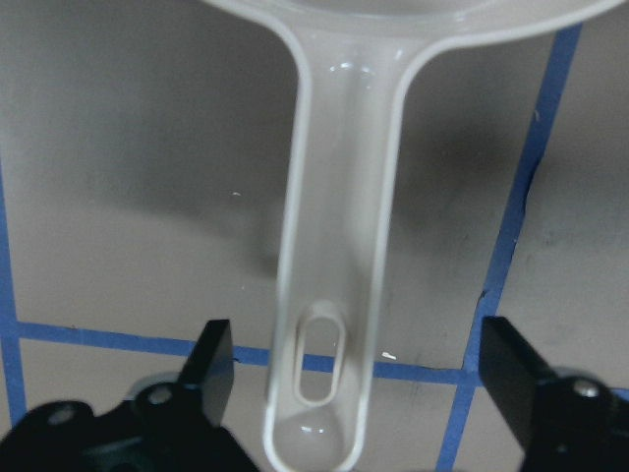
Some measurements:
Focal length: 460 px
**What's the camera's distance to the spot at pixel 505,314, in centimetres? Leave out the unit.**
22.9

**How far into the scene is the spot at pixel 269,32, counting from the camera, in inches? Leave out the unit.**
7.3

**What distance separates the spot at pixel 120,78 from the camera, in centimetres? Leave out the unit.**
19.0

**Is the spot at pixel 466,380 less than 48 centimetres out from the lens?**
yes

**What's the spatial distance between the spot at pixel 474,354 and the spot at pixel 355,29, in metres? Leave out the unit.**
0.166

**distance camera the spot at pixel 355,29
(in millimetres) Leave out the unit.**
174

